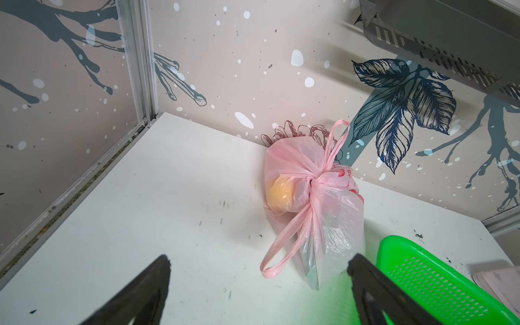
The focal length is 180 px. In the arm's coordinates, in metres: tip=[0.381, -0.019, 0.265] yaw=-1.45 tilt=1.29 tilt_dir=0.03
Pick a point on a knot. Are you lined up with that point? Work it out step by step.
Knot: at (317, 179)
Spot straight below the gripper: below the picture
Error right in the picture ≈ 0.170 m
Error up in the picture ≈ 0.204 m
Picture right, in the arm's axes = (cos(yaw), sin(yaw)) = (cos(-1.45), sin(-1.45)) = (0.121, -0.993)
Picture up, in the arm's axes = (-sin(yaw), cos(yaw)) = (0.993, 0.121)
Move = error right × picture right + error up × picture up = 0.170 × (0.121, -0.993) + 0.204 × (0.993, 0.121) = (0.223, -0.144) m
New position = tip + move = (0.381, -0.019) + (0.223, -0.144) = (0.604, -0.163) m
Length of the move = √(0.223² + (-0.144)²) = 0.265 m
Lined up (within 0.02 m)? 0.265 ≥ 0.02, so no
